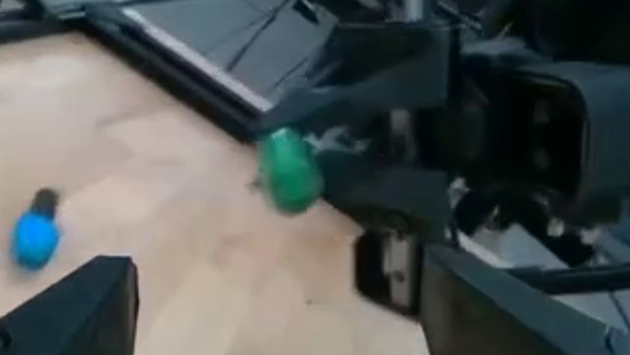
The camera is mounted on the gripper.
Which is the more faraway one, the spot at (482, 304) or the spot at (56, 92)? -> Of the pair the spot at (482, 304) and the spot at (56, 92), the one farther out is the spot at (56, 92).
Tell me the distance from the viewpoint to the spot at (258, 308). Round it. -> The depth of the spot at (258, 308) is 0.43 m.
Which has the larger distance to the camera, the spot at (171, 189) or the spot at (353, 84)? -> Given the spot at (171, 189) and the spot at (353, 84), the farther one from the lens is the spot at (171, 189).
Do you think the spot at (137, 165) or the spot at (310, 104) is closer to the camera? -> Between the spot at (310, 104) and the spot at (137, 165), the nearer to the camera turns out to be the spot at (310, 104).
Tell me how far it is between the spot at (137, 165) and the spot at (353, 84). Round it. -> The actual distance between the spot at (137, 165) and the spot at (353, 84) is close to 0.28 m.
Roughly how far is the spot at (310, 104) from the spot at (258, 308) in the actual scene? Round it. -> Going straight from the spot at (310, 104) to the spot at (258, 308) covers 0.22 m.
